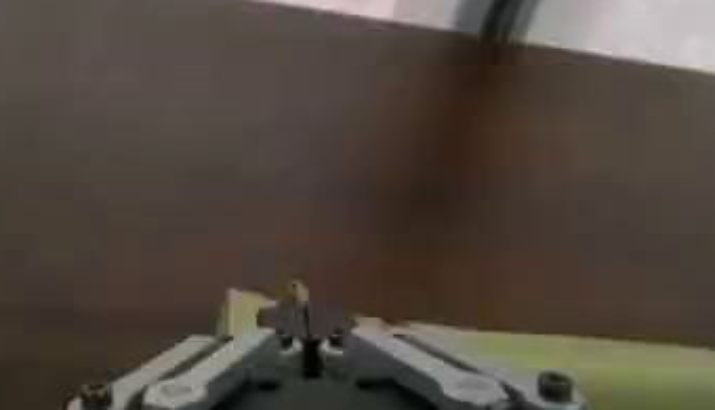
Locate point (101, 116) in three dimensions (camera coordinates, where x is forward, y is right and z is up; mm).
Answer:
(460, -177, 61)

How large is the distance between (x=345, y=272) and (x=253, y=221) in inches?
2.51

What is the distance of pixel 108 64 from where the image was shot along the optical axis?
0.513 metres

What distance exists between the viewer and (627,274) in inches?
17.93

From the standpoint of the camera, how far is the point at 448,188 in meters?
0.485

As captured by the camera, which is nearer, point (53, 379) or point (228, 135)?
point (53, 379)

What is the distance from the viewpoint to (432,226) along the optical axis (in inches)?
17.70

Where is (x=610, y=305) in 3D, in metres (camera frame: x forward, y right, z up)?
(0.430, 0.145, -0.057)

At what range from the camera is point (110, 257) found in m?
0.367

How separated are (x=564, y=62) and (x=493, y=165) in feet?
0.713

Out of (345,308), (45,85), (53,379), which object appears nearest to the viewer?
(53,379)

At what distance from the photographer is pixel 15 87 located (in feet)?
1.529

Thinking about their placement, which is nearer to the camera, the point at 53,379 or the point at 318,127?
the point at 53,379

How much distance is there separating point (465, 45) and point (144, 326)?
1.448 ft

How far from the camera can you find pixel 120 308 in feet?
1.128

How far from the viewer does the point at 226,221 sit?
1.344ft

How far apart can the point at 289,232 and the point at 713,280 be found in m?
0.270

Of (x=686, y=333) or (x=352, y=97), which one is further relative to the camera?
(x=352, y=97)

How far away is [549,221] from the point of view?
0.481 m

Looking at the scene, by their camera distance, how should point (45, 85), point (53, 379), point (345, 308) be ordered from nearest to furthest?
point (53, 379)
point (345, 308)
point (45, 85)

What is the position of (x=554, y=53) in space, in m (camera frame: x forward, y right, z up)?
(0.686, 0.187, 0.147)

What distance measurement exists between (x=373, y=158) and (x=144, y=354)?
225mm

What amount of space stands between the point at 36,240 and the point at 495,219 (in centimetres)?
28.4
